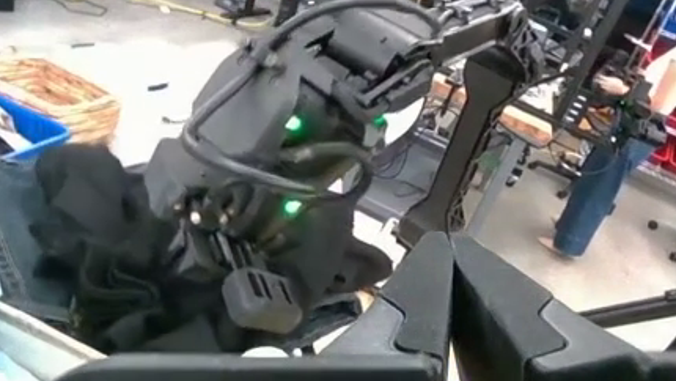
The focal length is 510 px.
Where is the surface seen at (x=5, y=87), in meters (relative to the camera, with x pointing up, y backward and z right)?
(0.414, -2.174, -1.313)

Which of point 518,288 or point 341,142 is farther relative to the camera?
point 341,142

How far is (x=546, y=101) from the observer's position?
1961 millimetres

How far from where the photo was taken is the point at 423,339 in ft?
0.207

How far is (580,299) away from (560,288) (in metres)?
0.112

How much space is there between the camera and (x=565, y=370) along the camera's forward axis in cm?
5.1

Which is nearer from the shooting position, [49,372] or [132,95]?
[49,372]

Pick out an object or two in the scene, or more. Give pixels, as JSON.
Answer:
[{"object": "person", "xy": [599, 191]}]

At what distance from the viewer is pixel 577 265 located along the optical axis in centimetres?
274.7

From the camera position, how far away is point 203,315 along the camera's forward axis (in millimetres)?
340

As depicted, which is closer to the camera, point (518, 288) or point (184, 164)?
point (518, 288)

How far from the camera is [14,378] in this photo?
0.321m

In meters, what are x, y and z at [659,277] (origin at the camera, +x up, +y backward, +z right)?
(-0.540, -2.908, 1.968)

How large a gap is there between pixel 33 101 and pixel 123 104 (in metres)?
0.360

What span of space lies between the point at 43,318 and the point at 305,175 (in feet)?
0.629

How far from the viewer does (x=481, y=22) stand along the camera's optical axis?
1.400ft

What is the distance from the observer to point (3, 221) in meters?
0.356

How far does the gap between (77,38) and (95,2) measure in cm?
77.4
